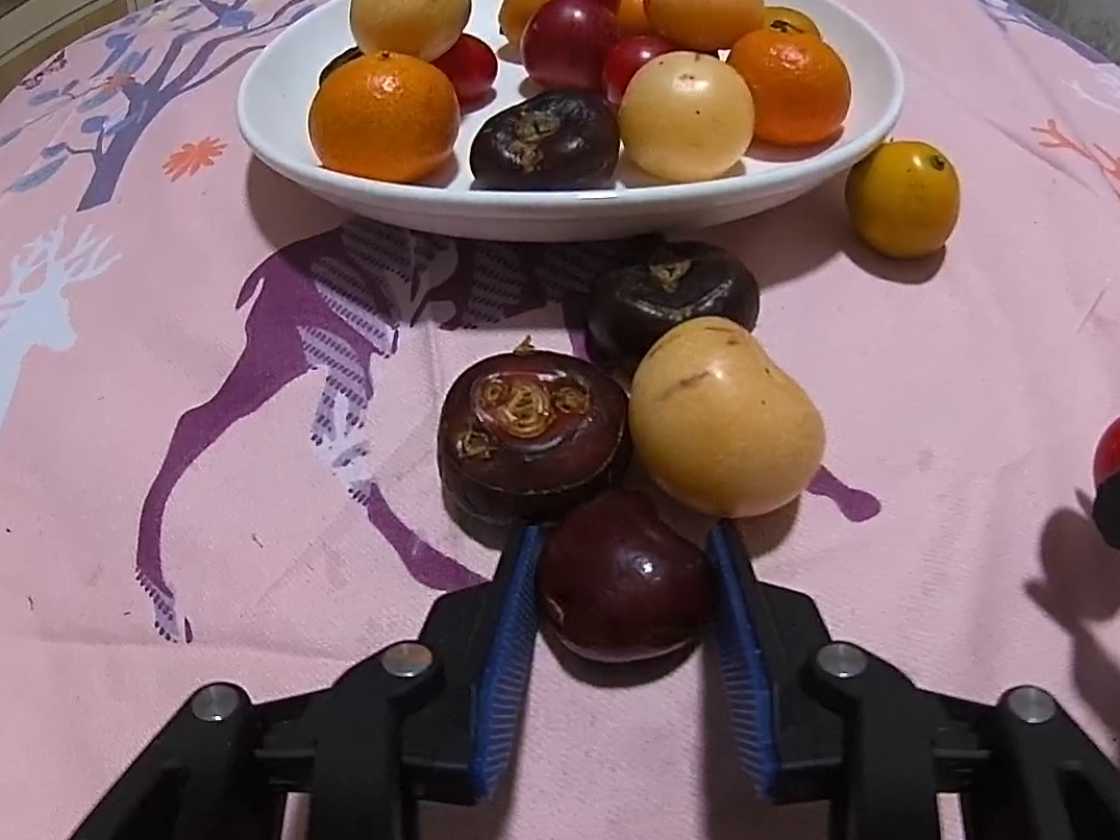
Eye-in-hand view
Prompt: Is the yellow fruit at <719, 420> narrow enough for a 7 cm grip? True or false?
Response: True.

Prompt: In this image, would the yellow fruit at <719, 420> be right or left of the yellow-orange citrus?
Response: Left.

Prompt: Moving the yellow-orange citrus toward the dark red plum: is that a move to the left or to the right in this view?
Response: Left.

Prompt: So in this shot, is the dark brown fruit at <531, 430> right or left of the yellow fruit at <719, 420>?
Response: Left.

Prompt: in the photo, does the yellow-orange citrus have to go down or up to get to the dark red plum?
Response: Down.

